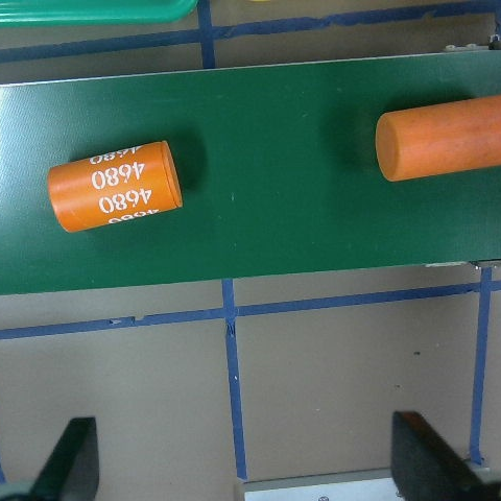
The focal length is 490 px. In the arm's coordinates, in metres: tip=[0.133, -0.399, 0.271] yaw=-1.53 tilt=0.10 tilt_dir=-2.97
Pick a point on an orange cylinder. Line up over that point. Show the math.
Orange cylinder: at (480, 133)
Where the gripper would land: (218, 271)
Error right in the picture ≈ 0.167 m
Error up in the picture ≈ 0.096 m
Picture right, in the arm's axes = (cos(yaw), sin(yaw)) = (cos(-1.53), sin(-1.53)) = (0.041, -0.999)
Picture up, in the arm's axes = (-sin(yaw), cos(yaw)) = (0.999, 0.041)
Move = error right * picture right + error up * picture up = 0.167 * (0.041, -0.999) + 0.096 * (0.999, 0.041) = (0.103, -0.163) m
Goal = tip + move = (0.133, -0.399) + (0.103, -0.163) = (0.236, -0.562) m
Length of the move = sqrt(0.103^2 + (-0.163)^2) = 0.193 m
Lined up before moving (within 0.02 m)? 0.193 >= 0.02, so no
